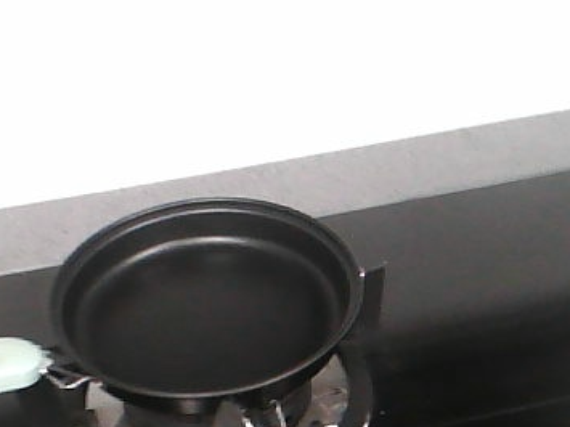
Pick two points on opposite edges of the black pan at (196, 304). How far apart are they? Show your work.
Real size ≈ 15.9 cm
Opposite edges: (53, 305), (360, 305)
Apparent size = 360 − 53 = 307 px
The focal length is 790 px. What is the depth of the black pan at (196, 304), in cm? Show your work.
Depth = focal length × real size / apparent size = 790 × 15.9 / 307 = 40.9 cm
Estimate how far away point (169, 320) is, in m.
0.433
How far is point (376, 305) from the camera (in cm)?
47.2
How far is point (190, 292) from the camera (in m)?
0.455
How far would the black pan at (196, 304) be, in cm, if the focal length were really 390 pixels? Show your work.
Depth = focal length × real size / apparent size = 390 × 15.9 / 307 = 20.2 cm
